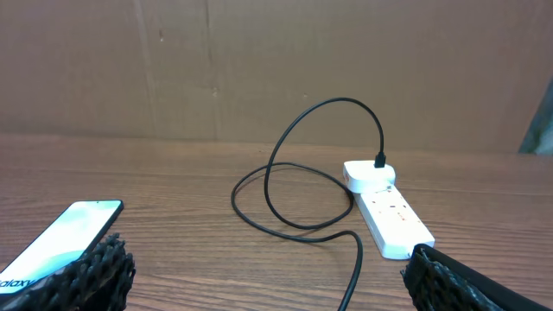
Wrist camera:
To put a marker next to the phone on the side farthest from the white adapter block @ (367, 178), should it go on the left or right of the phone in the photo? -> Left.
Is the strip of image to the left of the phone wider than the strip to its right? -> No.
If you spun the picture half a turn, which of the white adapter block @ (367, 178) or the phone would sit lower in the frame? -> The white adapter block.
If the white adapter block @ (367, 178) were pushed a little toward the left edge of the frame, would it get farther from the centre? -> No.
